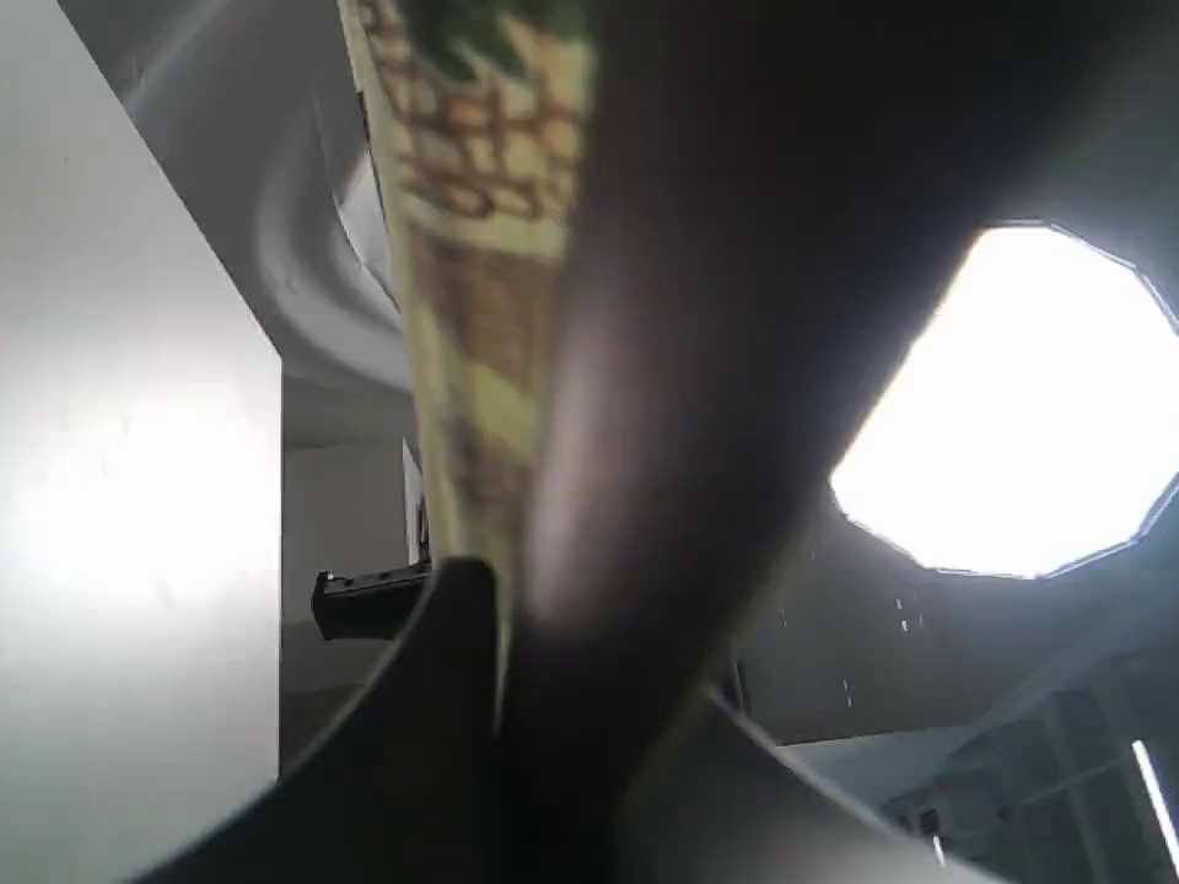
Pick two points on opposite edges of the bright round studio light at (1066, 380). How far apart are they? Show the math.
Real span ≈ 96.5 cm
Endpoints: (952, 568), (1135, 270)
Span in the image = √((1135 - 952)² + (568 - 270)²) = 350 px
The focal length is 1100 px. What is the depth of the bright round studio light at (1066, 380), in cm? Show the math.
Distance from the camera = focal length · real span / span in the image = 1100 · 96.5 / 350 = 303.3 cm
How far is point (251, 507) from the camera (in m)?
0.736
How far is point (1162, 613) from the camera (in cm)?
433.0
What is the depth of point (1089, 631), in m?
4.698
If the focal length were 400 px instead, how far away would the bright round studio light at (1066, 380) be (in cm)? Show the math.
Distance from the camera = focal length · real span / span in the image = 400 · 96.5 / 350 = 110.3 cm
